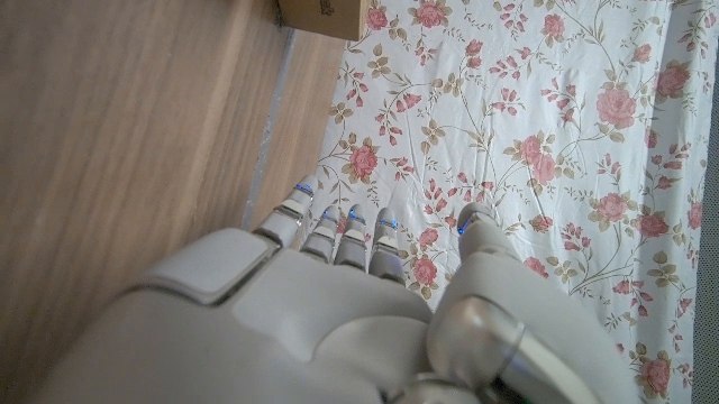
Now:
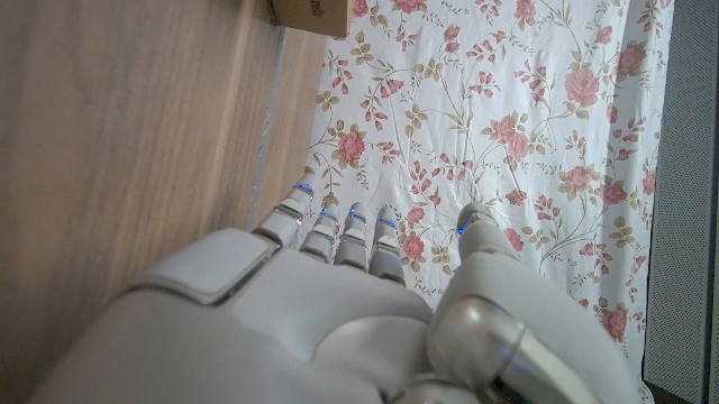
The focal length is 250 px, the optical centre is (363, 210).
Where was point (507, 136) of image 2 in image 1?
[531, 157]
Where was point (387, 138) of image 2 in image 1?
[401, 154]
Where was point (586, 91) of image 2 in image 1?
[622, 112]
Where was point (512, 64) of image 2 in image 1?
[539, 82]
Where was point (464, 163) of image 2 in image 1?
[483, 184]
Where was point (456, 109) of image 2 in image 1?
[476, 126]
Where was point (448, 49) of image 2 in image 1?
[470, 65]
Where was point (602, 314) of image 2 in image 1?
[640, 363]
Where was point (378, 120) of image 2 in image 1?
[392, 135]
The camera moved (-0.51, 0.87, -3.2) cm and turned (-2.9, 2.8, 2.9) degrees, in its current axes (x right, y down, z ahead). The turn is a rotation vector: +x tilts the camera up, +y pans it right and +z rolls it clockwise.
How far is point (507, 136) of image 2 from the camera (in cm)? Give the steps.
In image 1: (531, 157)
Lens distortion: small
Corrected for the turn = (531, 157) rotated by (2.9, -2.8, -2.9) degrees = (513, 137)
Shift in x = 513 - 507 = 6 px, too small to triangulate
Estimated depth ~ 58.1 cm
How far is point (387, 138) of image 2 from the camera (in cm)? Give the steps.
In image 1: (401, 154)
Lens distortion: small
Corrected for the turn = (401, 154) rotated by (2.9, -2.8, -2.9) degrees = (386, 139)
Shift in x = 386 - 387 = -1 px, too small to triangulate
Estimated depth ~ 55.4 cm
